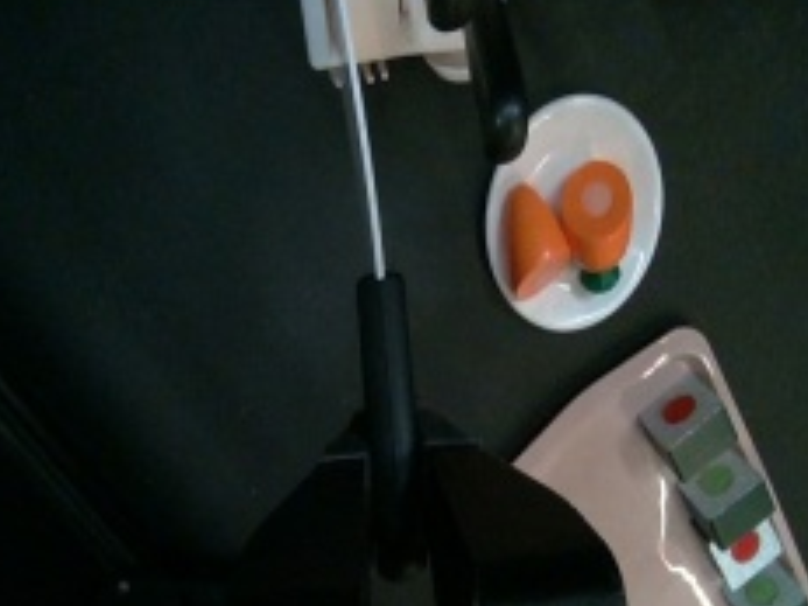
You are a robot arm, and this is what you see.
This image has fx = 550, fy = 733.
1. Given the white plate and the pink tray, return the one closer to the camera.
white plate
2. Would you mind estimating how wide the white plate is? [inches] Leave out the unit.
3.8
